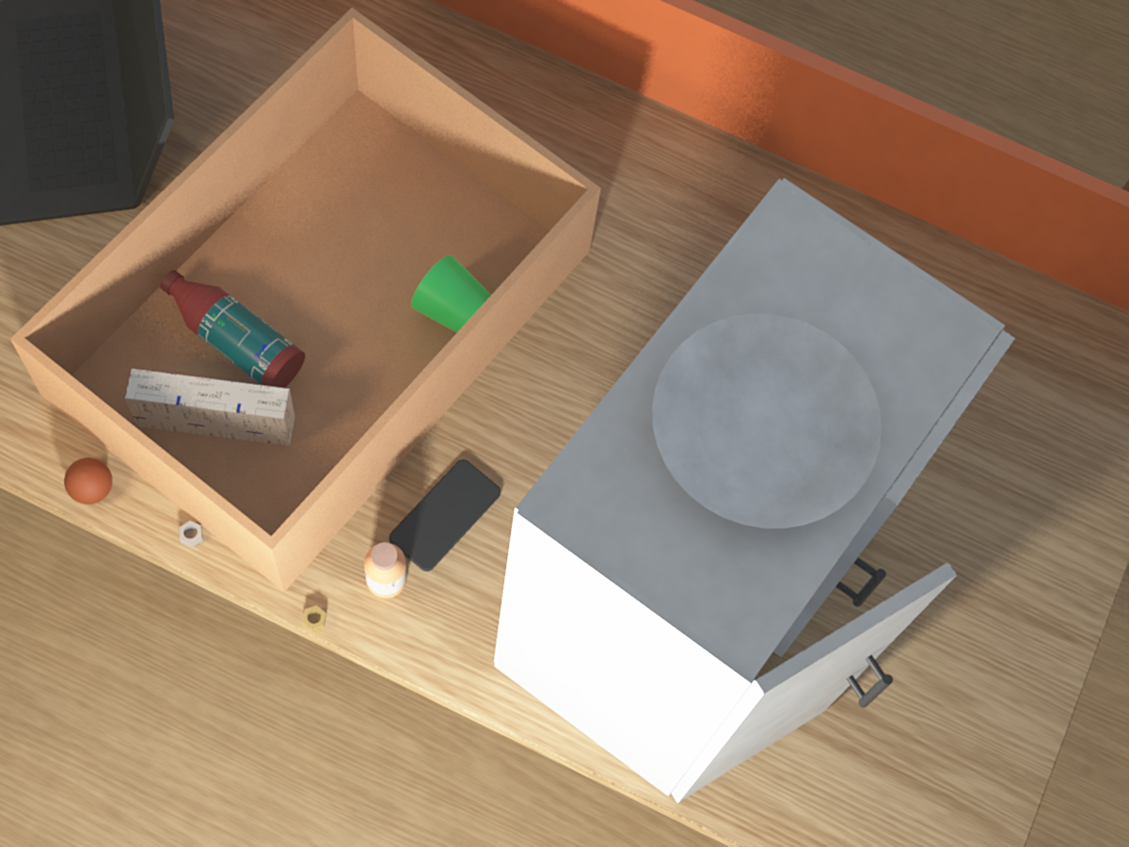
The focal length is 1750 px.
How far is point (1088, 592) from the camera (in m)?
2.175
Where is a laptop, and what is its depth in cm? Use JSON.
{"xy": [80, 105], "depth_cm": 231.4}
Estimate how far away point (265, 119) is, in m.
2.183
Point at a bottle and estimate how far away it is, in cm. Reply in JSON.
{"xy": [235, 331], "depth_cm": 215.1}
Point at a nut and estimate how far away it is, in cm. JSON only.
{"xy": [310, 612], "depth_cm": 208.7}
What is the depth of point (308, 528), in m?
2.013
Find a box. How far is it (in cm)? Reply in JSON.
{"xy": [211, 407], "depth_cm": 208.2}
